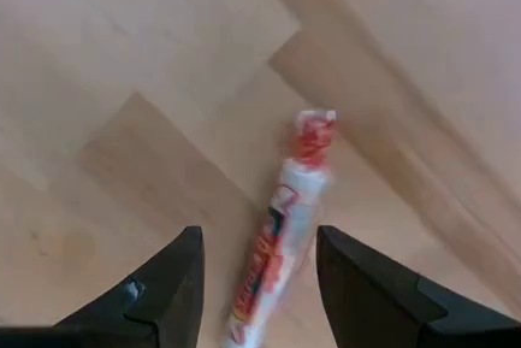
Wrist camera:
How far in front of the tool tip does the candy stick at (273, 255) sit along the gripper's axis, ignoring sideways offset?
Along the gripper's pointing direction, the candy stick at (273, 255) lies ahead of the fingertips by 5 mm.
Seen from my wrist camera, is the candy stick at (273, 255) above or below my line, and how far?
In the gripper's frame, the candy stick at (273, 255) sits relative to its pointing line, up or down, at 6 mm down.
